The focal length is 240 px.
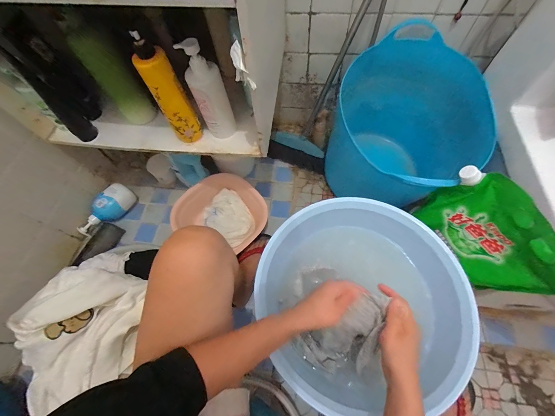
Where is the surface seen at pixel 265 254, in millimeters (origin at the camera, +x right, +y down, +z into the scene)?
(-24, 93, 491)

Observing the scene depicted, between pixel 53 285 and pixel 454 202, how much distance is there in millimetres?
903

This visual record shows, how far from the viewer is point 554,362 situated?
0.635 metres

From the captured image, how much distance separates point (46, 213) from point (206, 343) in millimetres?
675

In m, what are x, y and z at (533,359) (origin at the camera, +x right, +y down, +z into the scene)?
(0.685, 0.405, 0.649)

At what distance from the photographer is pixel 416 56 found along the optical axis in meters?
0.710

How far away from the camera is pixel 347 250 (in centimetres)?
58.0

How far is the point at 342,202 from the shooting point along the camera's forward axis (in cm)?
54.6

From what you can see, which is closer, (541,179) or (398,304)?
(398,304)

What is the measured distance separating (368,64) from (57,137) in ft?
2.907

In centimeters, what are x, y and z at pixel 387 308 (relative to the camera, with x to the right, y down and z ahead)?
(17.2, 15.7, 38.2)

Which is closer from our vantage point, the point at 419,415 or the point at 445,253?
the point at 419,415

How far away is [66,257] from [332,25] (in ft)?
3.447

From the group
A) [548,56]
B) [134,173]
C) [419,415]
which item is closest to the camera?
[419,415]

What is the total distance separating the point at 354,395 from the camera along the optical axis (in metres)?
0.435

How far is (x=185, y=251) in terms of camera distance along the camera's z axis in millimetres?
346

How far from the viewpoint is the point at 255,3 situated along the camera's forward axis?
1.509ft

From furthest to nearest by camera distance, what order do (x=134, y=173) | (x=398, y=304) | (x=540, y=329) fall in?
(x=134, y=173)
(x=540, y=329)
(x=398, y=304)

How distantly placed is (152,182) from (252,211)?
0.435 meters

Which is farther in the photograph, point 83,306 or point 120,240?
point 120,240

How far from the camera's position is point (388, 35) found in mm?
682

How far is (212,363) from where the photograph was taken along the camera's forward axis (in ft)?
1.062
